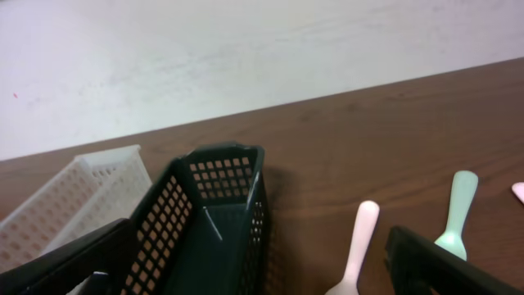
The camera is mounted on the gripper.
Looking at the gripper, is the black basket seen at (205, 221) off to its left or its right? Reply in plain English.
Should be left.
If we only count the gripper's forward direction, how far is the black basket seen at (205, 221) from the fingertips? Roughly is fine. Reply in plain English.
8 in from the fingertips.
I want to know the distance between the gripper fingertips and the white basket seen at (74, 192). Roughly is fine. Reply in plain English.
I estimate 16 in.
Along the approach direction, how far must the gripper still advance to reach the fork handle seen at (360, 238)? Roughly is fine. Reply in plain English.
The fork handle seen at (360, 238) is 6 in ahead.
